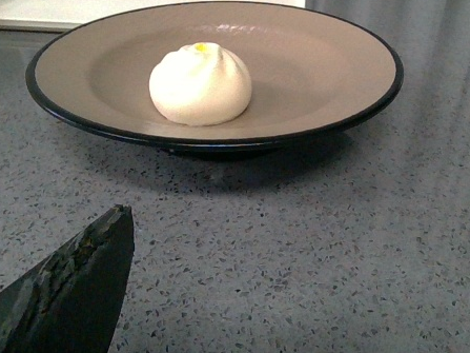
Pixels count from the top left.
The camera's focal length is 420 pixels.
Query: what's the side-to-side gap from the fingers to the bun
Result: left 1.5 inches
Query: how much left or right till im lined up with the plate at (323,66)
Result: right 1.4 inches
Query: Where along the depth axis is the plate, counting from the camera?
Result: 11.5 inches
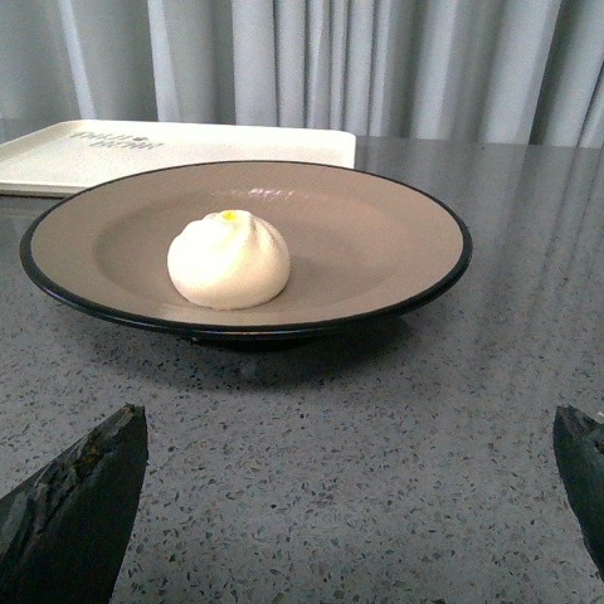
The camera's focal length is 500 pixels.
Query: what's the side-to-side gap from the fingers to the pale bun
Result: left 1.5 inches
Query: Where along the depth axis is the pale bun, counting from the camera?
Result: 8.6 inches
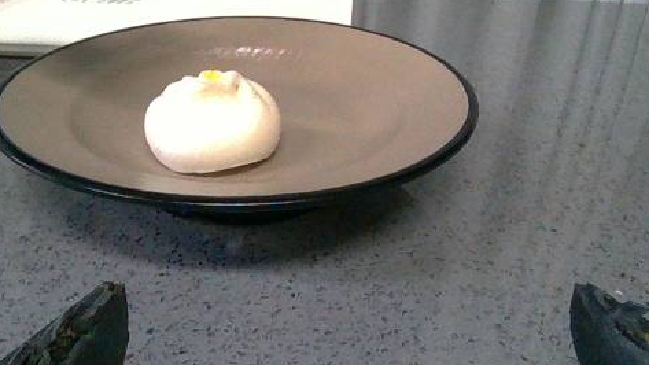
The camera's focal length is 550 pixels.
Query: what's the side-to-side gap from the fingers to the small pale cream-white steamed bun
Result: left 1.6 inches
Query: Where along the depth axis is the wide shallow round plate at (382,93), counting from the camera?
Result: 11.5 inches
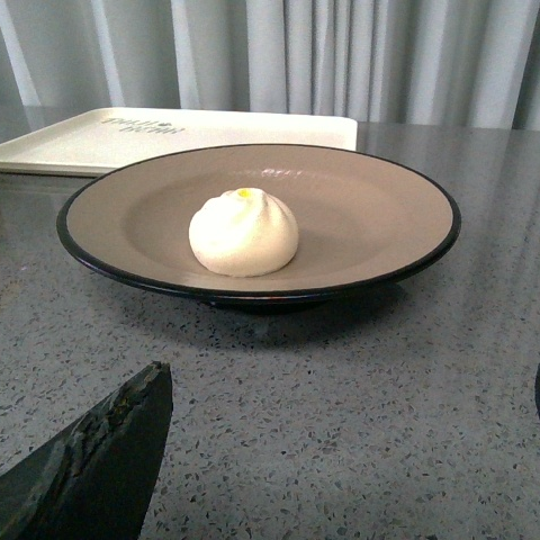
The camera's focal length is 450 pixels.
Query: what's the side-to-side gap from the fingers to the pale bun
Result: left 1.6 inches
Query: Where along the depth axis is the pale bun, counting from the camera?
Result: 8.6 inches
